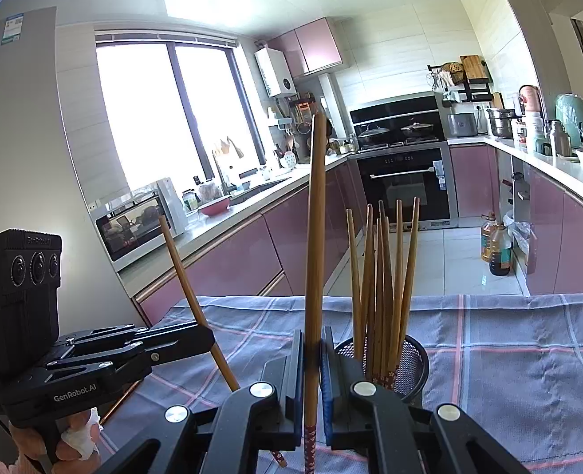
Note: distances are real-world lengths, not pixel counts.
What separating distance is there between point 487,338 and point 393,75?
2.841 metres

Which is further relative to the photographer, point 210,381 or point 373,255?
point 210,381

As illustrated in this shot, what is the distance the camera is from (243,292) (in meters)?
1.107

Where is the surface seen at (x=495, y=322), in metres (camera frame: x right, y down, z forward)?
(0.264, 0.103, 0.267)

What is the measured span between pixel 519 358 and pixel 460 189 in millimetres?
2208

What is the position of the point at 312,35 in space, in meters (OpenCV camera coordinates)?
(0.164, -2.078, 2.229)

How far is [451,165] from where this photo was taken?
1942mm

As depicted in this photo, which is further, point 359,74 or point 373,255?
point 359,74

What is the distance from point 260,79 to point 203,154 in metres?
1.068

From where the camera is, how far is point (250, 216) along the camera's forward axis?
1.226 metres

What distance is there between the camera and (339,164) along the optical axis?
7.517 ft

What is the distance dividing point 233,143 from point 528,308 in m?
1.644

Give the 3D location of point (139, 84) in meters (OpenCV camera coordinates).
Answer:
(-1.025, -1.051, 1.412)

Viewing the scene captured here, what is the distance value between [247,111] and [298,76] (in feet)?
2.285

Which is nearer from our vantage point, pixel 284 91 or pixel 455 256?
pixel 455 256

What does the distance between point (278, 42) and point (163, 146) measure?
183.2cm

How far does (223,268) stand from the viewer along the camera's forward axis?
103.0cm

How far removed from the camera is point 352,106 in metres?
2.603

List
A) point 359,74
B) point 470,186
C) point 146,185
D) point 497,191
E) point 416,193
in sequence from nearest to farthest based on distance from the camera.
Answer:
point 146,185, point 497,191, point 470,186, point 416,193, point 359,74

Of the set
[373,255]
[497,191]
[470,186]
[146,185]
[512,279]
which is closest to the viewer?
[373,255]

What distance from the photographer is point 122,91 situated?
130.8cm

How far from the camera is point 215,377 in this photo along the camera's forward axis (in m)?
0.358

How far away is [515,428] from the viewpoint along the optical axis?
13.9cm
